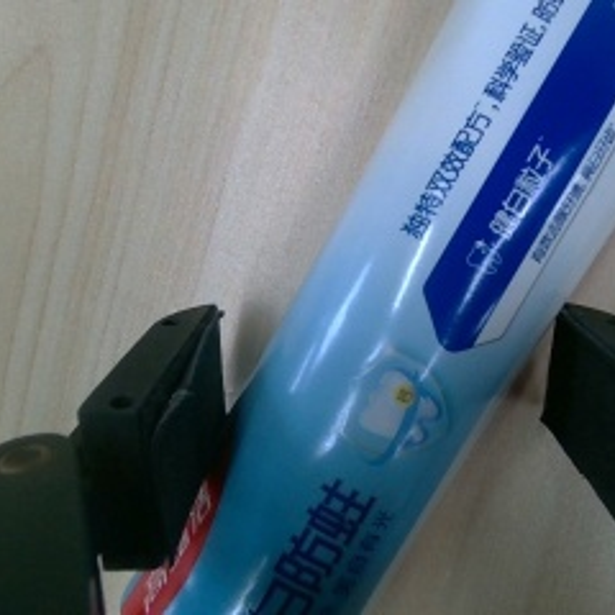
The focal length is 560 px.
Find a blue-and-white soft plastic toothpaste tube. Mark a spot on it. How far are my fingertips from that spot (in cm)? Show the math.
Where the fingertips would meet: pixel (380, 344), depth ≈ 11.4 cm
Blue-and-white soft plastic toothpaste tube: pixel (562, 85), depth ≈ 8.7 cm
Forward = object depth − fingertip depth = 8.7 − 11.4 = -2.7 cm
Right of the fingertips ≈ 2.7 cm
Down from the fingertips ≈ -4.3 cm
Straight-line distance = √(forward² + right² + down²) = √((-2.7)² + 2.7² + (-4.3)²) = 5.8 cm
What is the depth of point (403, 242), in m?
0.086
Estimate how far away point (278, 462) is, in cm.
8.3
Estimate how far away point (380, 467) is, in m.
0.082
